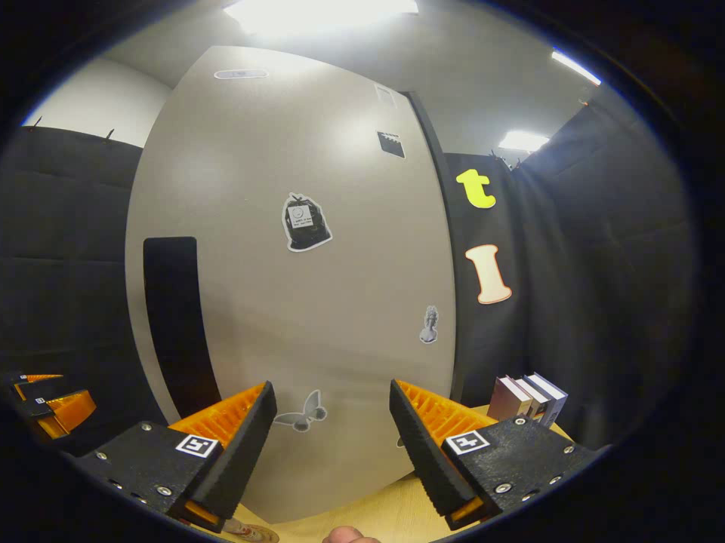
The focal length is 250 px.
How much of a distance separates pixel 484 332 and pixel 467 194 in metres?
0.782

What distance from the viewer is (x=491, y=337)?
0.854 m

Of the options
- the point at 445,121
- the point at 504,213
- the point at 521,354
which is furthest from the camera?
the point at 445,121

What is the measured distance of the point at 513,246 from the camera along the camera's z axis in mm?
996

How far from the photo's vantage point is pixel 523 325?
860 mm

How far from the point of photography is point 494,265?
0.970 metres

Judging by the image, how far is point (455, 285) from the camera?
32.4 centimetres

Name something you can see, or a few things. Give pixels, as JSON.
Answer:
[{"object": "cabinet door", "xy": [300, 301]}]

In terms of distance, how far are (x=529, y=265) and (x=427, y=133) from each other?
0.931m

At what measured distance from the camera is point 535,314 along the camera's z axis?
853mm

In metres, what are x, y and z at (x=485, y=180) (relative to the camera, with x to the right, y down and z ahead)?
(0.725, -0.585, 1.167)

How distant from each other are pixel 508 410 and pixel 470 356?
448 mm

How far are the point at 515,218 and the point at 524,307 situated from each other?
0.514 m

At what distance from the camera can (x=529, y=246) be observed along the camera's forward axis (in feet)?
3.147

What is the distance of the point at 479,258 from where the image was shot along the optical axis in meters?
0.991

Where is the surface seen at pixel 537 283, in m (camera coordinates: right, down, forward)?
(0.798, 0.055, 0.881)

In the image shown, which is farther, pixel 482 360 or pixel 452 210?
pixel 482 360
